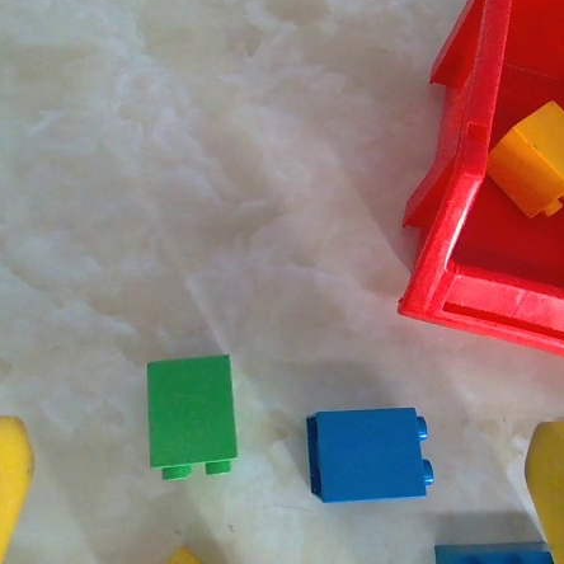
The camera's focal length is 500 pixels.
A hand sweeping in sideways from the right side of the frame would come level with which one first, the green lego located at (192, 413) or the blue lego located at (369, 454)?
the blue lego
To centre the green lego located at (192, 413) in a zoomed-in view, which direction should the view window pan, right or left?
left
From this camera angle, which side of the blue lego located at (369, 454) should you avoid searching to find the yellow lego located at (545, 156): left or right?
left
